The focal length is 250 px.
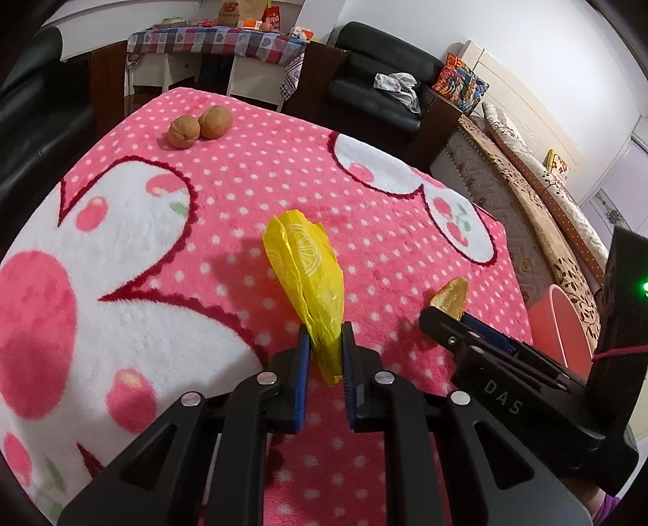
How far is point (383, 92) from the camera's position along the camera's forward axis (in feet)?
3.87

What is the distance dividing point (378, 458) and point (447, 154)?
1.47m

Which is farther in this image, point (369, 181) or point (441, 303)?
point (369, 181)

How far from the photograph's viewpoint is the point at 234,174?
0.19 m

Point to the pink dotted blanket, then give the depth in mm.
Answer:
(243, 194), 182 mm

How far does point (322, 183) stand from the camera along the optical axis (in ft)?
0.73

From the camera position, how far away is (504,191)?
2.369 feet

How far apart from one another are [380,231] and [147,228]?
0.18m

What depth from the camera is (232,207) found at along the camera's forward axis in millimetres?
172

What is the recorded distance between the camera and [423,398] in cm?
7.0

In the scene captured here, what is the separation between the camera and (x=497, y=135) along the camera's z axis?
106.1 cm

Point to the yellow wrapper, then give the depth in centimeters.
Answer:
(308, 275), 11.9 centimeters

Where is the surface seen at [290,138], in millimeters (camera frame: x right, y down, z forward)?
(-37, -137, 244)

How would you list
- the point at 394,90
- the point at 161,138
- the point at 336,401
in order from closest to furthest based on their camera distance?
the point at 336,401 < the point at 161,138 < the point at 394,90

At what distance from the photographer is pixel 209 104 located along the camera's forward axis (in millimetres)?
229

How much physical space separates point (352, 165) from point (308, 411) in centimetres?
23.8

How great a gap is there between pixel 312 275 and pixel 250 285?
0.05 meters

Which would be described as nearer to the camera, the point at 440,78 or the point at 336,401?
the point at 336,401

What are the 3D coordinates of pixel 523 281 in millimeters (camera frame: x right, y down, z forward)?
(589, 44, 568)
